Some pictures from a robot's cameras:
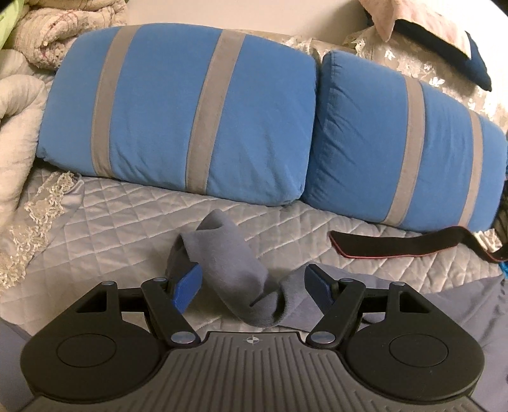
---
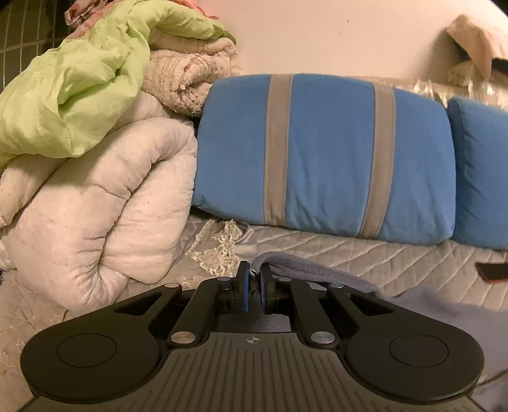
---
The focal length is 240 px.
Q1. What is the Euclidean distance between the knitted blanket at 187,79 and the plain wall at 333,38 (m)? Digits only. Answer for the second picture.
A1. 0.534

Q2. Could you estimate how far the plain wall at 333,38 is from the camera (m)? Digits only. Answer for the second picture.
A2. 0.606

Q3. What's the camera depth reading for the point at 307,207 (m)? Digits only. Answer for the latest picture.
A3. 0.461

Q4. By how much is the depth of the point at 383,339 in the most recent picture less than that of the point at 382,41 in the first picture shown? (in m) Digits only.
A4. 0.339

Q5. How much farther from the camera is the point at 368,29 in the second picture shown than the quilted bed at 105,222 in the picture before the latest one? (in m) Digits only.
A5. 0.184

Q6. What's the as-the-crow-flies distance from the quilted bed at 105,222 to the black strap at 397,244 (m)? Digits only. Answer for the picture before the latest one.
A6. 0.537

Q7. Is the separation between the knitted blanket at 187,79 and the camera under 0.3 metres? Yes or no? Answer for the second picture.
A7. No.

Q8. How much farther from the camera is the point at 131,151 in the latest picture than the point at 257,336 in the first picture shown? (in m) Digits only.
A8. 0.287

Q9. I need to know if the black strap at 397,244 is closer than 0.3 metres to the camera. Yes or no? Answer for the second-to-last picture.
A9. No.

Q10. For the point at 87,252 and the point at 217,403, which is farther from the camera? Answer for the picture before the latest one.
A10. point at 87,252

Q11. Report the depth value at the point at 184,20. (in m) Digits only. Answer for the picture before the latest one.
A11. 0.568

